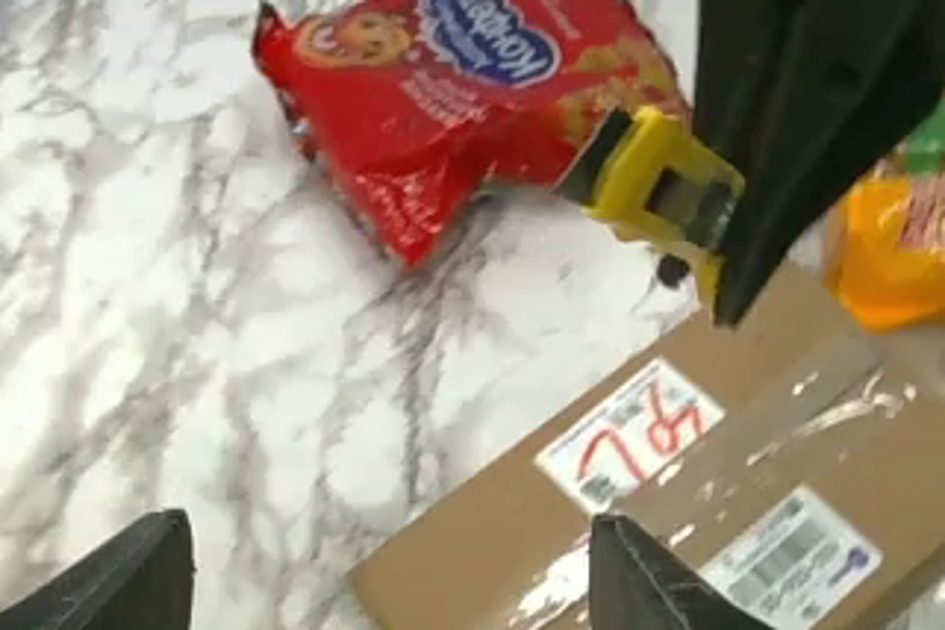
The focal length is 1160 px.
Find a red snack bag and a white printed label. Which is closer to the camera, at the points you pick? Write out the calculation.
Red snack bag: at (443, 89), depth ~ 64.3 cm
White printed label: at (657, 413), depth ~ 50.6 cm
Depths: 50.6 < 64.3
Closer: white printed label
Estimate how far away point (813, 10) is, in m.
0.229
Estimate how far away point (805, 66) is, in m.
0.242
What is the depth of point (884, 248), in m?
0.576
